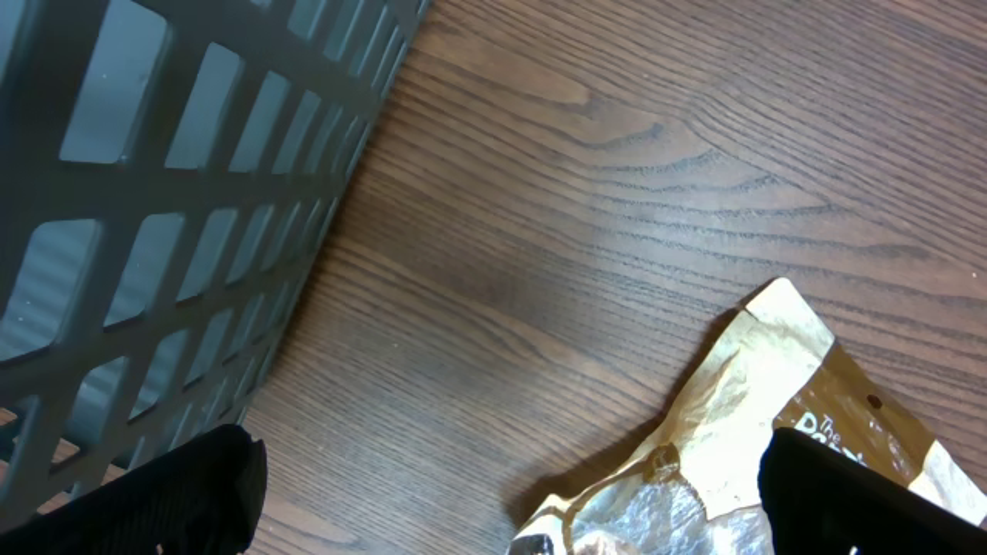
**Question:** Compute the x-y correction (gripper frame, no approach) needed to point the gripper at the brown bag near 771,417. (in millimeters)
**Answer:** right 131 mm, down 90 mm

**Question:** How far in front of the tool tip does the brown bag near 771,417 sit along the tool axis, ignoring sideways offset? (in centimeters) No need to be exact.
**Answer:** 11 cm

